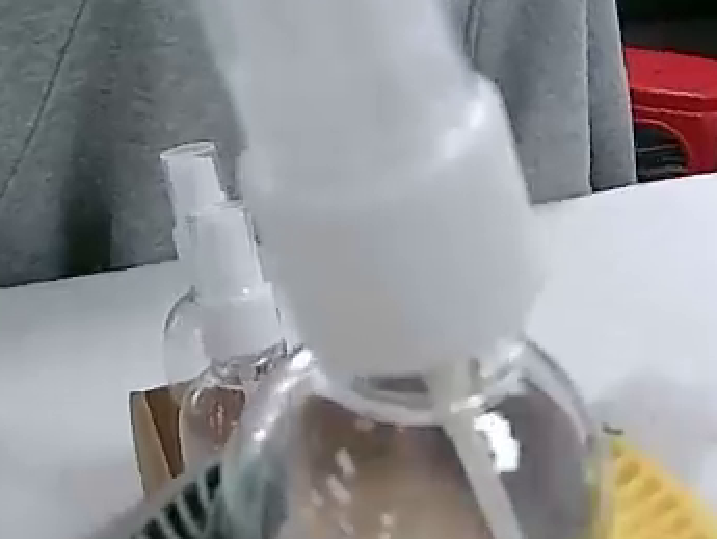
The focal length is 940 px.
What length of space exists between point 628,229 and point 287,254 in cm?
52.7

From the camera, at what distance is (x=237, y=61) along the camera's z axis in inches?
3.15

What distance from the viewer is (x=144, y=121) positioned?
492mm

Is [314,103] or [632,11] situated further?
[632,11]

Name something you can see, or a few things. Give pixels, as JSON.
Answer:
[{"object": "capped clear spray bottle", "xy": [414, 531]}]

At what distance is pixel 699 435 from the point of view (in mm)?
416

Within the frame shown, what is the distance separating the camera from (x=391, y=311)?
87mm

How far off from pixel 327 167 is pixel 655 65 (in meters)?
1.870

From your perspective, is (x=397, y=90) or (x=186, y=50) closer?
(x=397, y=90)

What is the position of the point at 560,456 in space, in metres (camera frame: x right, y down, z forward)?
(0.021, 0.019, 0.097)

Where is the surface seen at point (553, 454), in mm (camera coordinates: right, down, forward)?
(20, 19, 96)

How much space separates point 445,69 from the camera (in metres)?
0.081

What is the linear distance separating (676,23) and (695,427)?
194.6cm

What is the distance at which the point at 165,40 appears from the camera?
47.0 centimetres

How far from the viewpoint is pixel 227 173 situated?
52.2 centimetres

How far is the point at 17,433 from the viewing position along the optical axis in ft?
1.362

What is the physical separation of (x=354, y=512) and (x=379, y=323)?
0.021m

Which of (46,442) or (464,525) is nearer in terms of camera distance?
(464,525)
